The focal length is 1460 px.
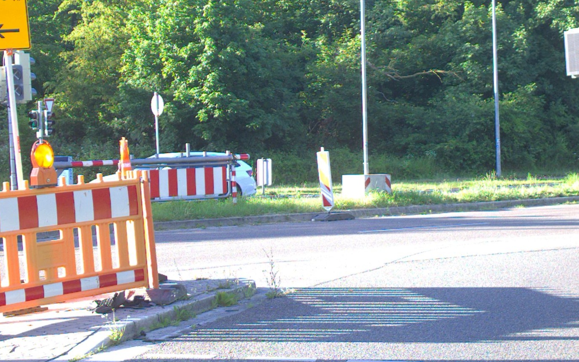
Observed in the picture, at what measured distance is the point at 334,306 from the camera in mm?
12825

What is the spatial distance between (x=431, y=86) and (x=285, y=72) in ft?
31.7

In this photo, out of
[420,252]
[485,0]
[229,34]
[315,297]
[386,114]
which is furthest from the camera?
[485,0]

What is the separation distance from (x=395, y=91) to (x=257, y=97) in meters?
8.82

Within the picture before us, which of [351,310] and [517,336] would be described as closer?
[517,336]

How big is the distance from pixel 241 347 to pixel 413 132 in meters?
51.3

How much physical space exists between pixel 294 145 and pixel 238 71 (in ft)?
18.6

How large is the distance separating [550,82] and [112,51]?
19.0 metres

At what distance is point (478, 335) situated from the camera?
11097 millimetres

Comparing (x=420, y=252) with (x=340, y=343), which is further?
(x=420, y=252)

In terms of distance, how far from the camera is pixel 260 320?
38.9ft

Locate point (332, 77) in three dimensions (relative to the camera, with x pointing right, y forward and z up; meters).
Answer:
(1.93, 65.27, 4.61)

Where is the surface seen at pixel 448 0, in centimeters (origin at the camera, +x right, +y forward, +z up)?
(724, 6617, 816)

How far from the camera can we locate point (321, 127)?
60509 mm

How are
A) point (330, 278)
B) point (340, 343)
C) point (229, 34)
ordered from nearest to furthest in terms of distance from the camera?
1. point (340, 343)
2. point (330, 278)
3. point (229, 34)

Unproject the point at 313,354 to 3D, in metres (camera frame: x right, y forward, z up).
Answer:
(0.17, 10.12, -1.19)

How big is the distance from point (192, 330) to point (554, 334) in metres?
2.78

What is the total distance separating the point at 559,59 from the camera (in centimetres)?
6430

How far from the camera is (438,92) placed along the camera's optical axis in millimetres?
69638

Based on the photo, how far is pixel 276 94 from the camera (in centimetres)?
5721

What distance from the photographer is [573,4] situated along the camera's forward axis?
65.8m

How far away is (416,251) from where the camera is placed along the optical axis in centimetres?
1896

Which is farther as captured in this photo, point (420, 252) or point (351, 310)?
point (420, 252)
